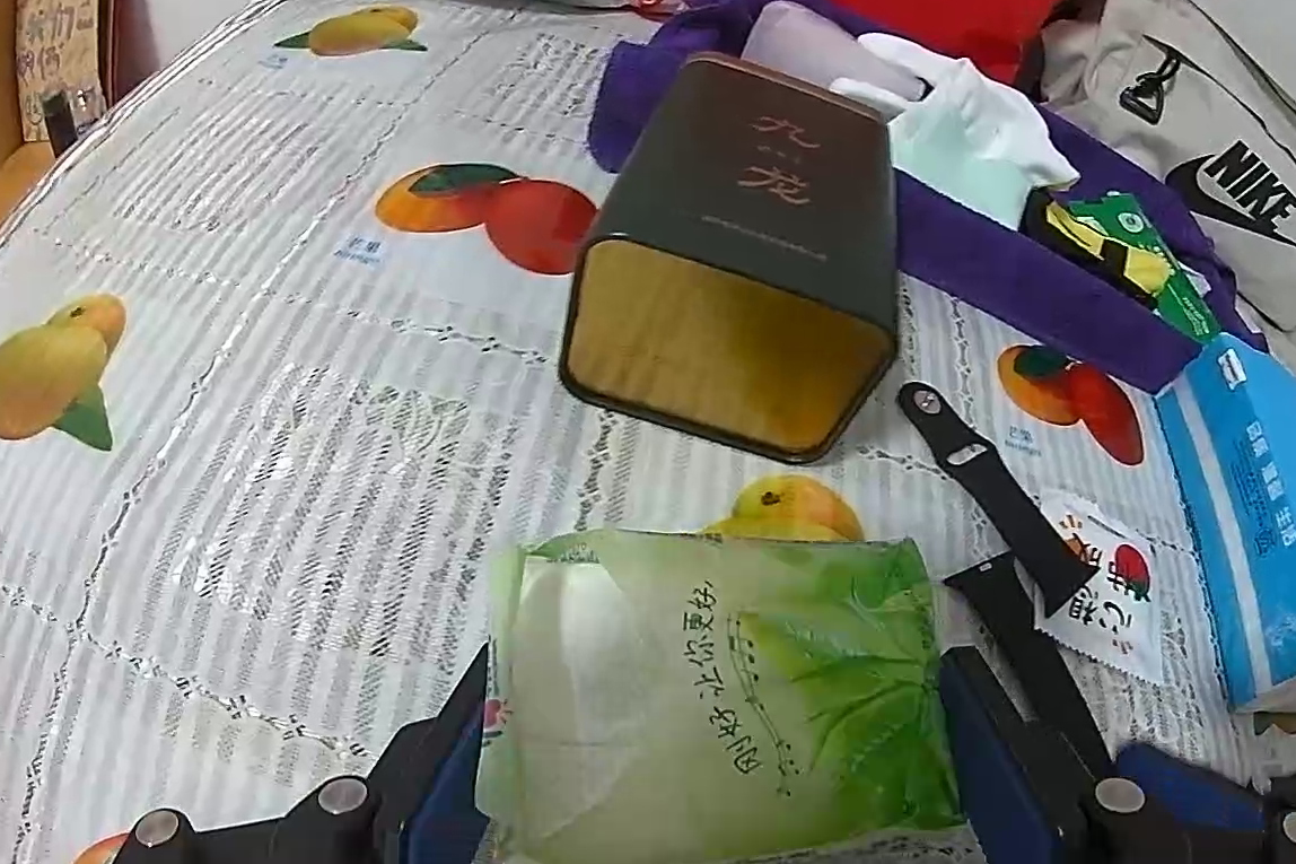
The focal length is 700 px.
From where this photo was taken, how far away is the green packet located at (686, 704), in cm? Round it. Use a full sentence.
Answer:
From where the picture was taken, the green packet located at (686, 704) is about 10 centimeters away.
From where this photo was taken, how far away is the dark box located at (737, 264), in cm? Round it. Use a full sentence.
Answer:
From where the picture was taken, the dark box located at (737, 264) is about 15 centimeters away.
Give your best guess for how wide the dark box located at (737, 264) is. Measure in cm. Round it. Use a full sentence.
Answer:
To fit around the dark box located at (737, 264), the fingers should spread 7 centimeters.
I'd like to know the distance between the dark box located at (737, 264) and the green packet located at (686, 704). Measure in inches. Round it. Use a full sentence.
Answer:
As the crow flies, the dark box located at (737, 264) to the green packet located at (686, 704) is 4 inches.
